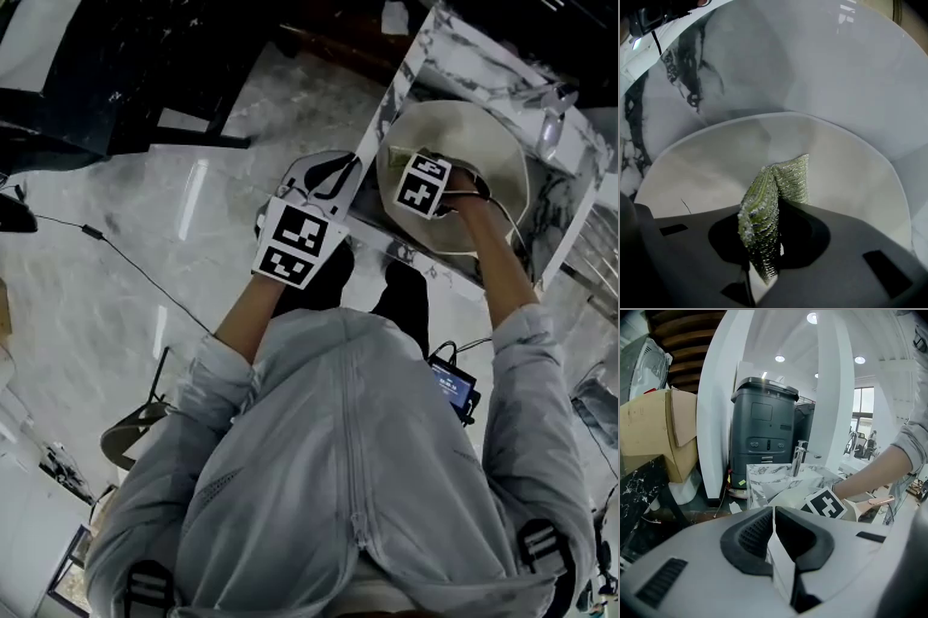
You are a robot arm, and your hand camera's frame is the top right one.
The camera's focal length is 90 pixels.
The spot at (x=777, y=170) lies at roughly 104 mm from the camera.
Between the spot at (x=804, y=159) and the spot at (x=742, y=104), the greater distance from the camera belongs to the spot at (x=804, y=159).
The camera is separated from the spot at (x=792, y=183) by 107 mm.
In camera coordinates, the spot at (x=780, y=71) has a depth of 47 mm.
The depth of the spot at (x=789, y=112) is 77 mm.
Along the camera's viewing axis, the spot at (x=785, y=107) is 75 mm out.
